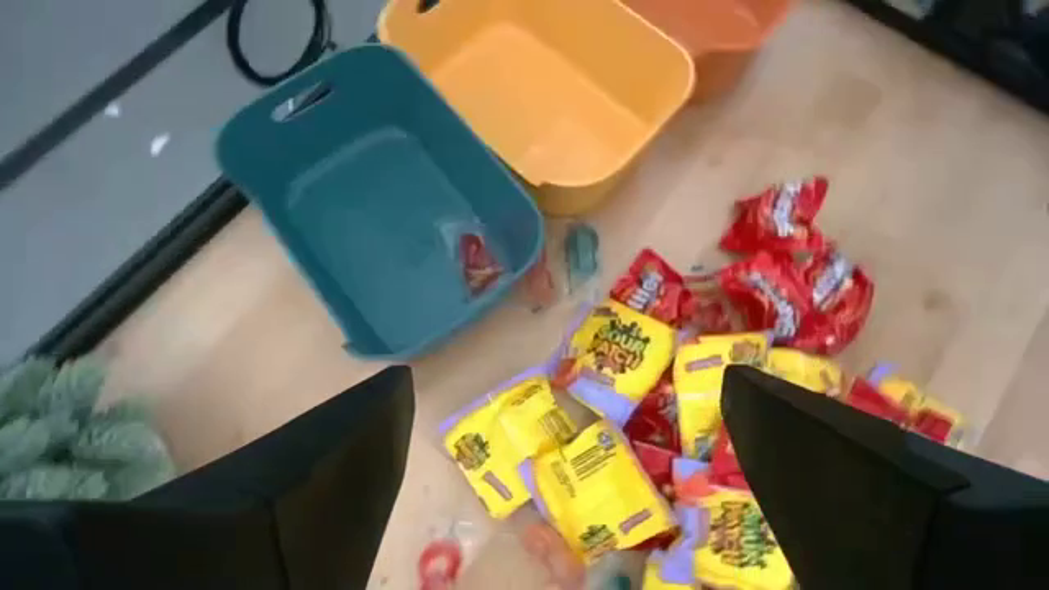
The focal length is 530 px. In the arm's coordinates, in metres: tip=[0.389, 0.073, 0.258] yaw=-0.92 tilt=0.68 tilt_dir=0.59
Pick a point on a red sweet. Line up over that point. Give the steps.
Red sweet: at (771, 228)
Where the gripper would land: (529, 454)
Error right in the picture ≈ 0.177 m
Error up in the picture ≈ 0.157 m
Picture right, in the arm's axes = (cos(yaw), sin(yaw)) = (cos(-0.92), sin(-0.92)) = (0.606, -0.796)
Picture up, in the arm's axes = (-sin(yaw), cos(yaw)) = (0.796, 0.606)
Move = error right * picture right + error up * picture up = 0.177 * (0.606, -0.796) + 0.157 * (0.796, 0.606) = (0.232, -0.046) m
New position = tip + move = (0.389, 0.073) + (0.232, -0.046) = (0.621, 0.027) m
Length of the move = sqrt(0.232^2 + (-0.046)^2) = 0.237 m
Lined up to begin with (within 0.02 m)? 0.237 >= 0.02, so no
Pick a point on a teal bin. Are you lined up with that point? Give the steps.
Teal bin: at (369, 174)
Where the gripper would land: (529, 454)
Error right in the picture ≈ -0.124 m
Error up in the picture ≈ 0.210 m
Picture right, in the arm's axes = (cos(yaw), sin(yaw)) = (cos(-0.92), sin(-0.92)) = (0.606, -0.796)
Picture up, in the arm's axes = (-sin(yaw), cos(yaw)) = (0.796, 0.606)
Move = error right * picture right + error up * picture up = -0.124 * (0.606, -0.796) + 0.210 * (0.796, 0.606) = (0.092, 0.226) m
New position = tip + move = (0.389, 0.073) + (0.092, 0.226) = (0.481, 0.299) m
Length of the move = sqrt(0.092^2 + 0.226^2) = 0.244 m
Lined up (within 0.02 m)? 0.244 >= 0.02, so no
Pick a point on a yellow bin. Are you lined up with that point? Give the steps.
Yellow bin: at (563, 76)
Where the gripper would land: (529, 454)
Error right in the picture ≈ 0.030 m
Error up in the picture ≈ 0.308 m
Picture right, in the arm's axes = (cos(yaw), sin(yaw)) = (cos(-0.92), sin(-0.92)) = (0.606, -0.796)
Picture up, in the arm's axes = (-sin(yaw), cos(yaw)) = (0.796, 0.606)
Move = error right * picture right + error up * picture up = 0.030 * (0.606, -0.796) + 0.308 * (0.796, 0.606) = (0.263, 0.163) m
New position = tip + move = (0.389, 0.073) + (0.263, 0.163) = (0.652, 0.236) m
Length of the move = sqrt(0.263^2 + 0.163^2) = 0.309 m
Lined up (within 0.02 m)? 0.309 >= 0.02, so no
